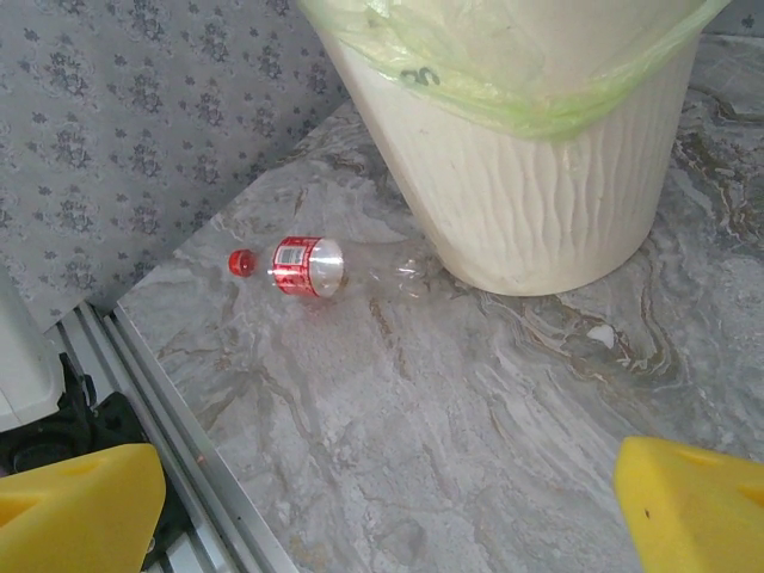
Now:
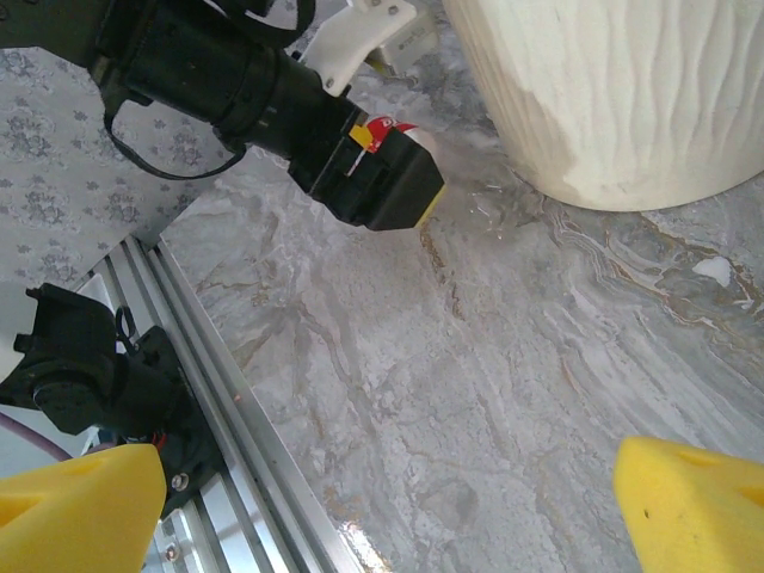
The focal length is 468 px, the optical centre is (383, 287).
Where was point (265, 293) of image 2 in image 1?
[228, 358]
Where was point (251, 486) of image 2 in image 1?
[217, 542]
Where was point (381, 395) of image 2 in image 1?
[339, 449]
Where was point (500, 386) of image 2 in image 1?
[442, 436]
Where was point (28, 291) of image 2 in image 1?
moved
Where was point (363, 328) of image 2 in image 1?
[321, 389]
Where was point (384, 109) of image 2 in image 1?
[335, 191]
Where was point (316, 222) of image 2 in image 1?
[275, 292]
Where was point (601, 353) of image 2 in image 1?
[521, 405]
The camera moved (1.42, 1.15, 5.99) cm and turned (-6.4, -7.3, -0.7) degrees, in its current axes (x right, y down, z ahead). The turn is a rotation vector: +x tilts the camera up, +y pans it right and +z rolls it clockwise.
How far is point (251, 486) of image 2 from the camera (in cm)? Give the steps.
Match in image 1: (217, 542)
Lens distortion: small
Corrected for the turn = (217, 542) rotated by (6.4, 7.3, 0.7) degrees = (286, 469)
Parallax in x = 286 − 251 = 35 px
Pixels from centre = 286 − 383 = -97 px
Depth = (focal length × move right − pixels from centre × move ahead) ÷ parallax = (468 × 1.42 − (-97) × 5.99) ÷ 35 = (664.56 − (-581.03)) ÷ 35 = 1245.59 ÷ 35 = 35.6 cm
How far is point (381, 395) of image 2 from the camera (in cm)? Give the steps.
Match in image 1: (339, 449)
Lens distortion: small
Corrected for the turn = (339, 449) rotated by (6.4, 7.3, 0.7) degrees = (398, 392)
Parallax in x = 398 − 381 = 17 px
Pixels from centre = 398 − 383 = 15 px
Depth = (focal length × move right − pixels from centre × move ahead) ÷ parallax = (468 × 1.42 − 15 × 5.99) ÷ 17 = (664.56 − 89.85) ÷ 17 = 574.71 ÷ 17 = 33.8 cm
